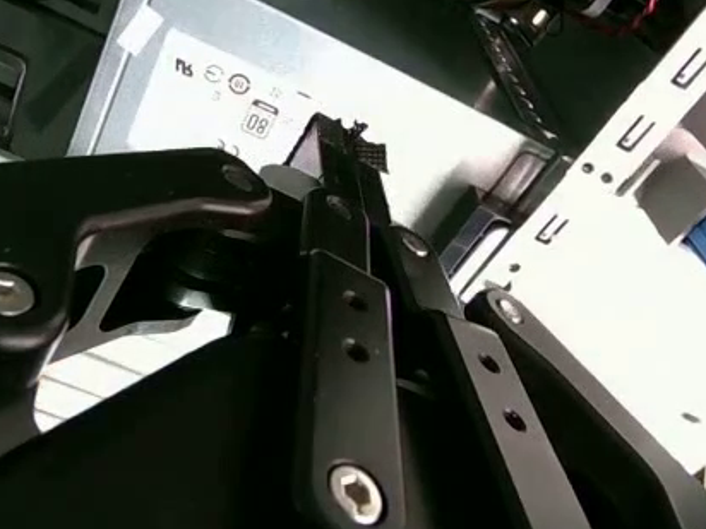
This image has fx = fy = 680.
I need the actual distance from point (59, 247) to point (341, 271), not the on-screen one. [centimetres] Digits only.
3.9
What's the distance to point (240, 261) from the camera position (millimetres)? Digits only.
112
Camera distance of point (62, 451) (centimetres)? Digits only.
6.3
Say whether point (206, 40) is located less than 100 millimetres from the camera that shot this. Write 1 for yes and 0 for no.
0
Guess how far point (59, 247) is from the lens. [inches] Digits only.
3.1
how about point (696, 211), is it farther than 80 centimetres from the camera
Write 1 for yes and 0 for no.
0
